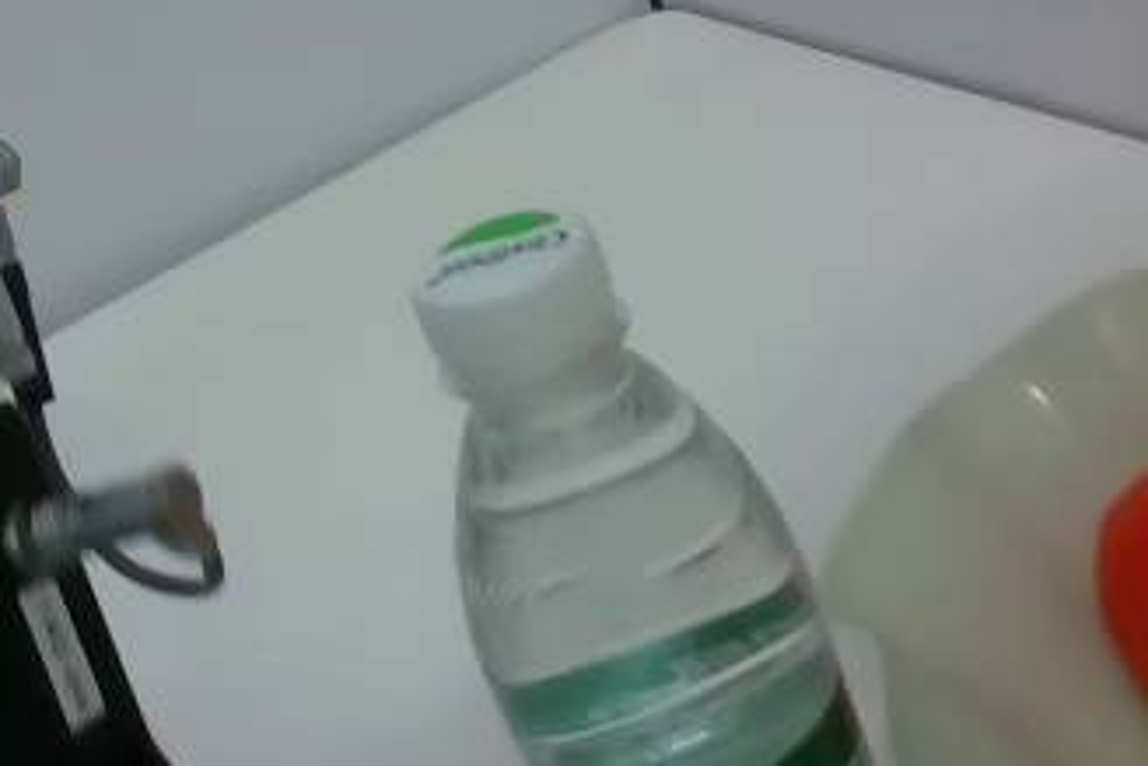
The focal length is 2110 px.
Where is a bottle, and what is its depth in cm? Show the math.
Location: (638, 589)
Opposite edges: (512, 736), (814, 607)
Apparent span = sqrt((814 - 512)^2 + (736 - 607)^2) = 328 px
Real span ≈ 5.7 cm
Distance from the camera = focal length * real span / apparent span = 2110 * 5.7 / 328 = 36.7 cm
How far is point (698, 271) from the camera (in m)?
0.703
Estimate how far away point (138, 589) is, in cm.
66.4
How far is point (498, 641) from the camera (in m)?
0.367
